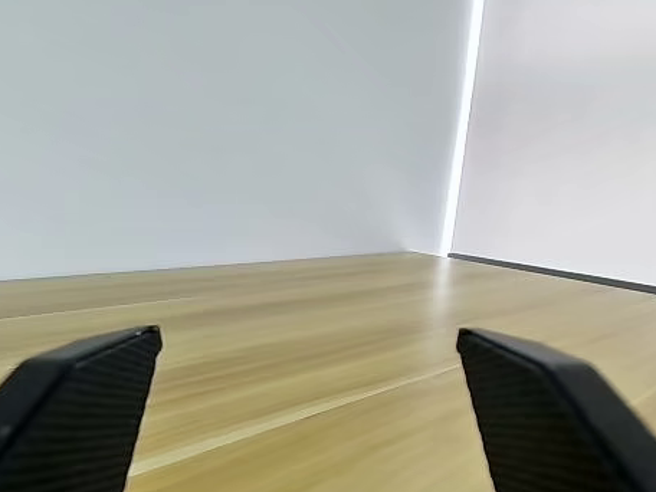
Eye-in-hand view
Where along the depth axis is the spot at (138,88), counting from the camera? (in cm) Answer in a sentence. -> Its depth is about 58.9 centimetres.
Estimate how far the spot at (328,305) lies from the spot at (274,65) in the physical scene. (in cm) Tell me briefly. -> 38.1 centimetres
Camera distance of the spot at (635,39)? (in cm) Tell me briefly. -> Roughly 71.7 centimetres from the viewpoint.
